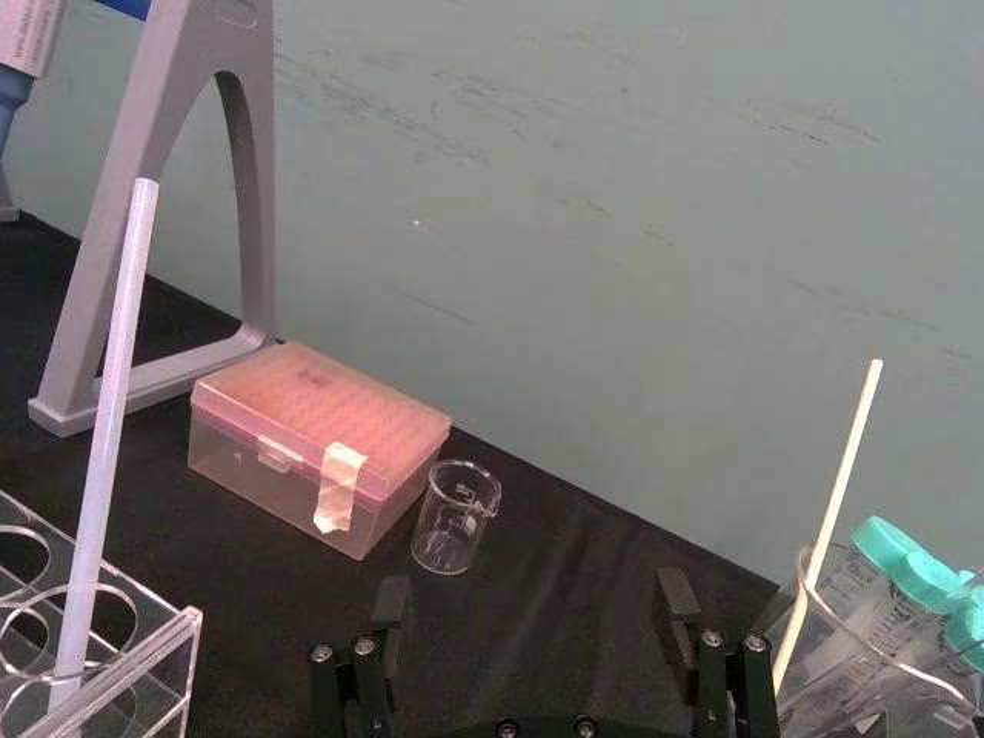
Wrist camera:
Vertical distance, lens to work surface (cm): 22.8
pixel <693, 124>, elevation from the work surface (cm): 25.8
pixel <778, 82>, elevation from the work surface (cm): 31.5
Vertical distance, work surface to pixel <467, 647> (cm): 0.0
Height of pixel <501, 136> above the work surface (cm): 18.5
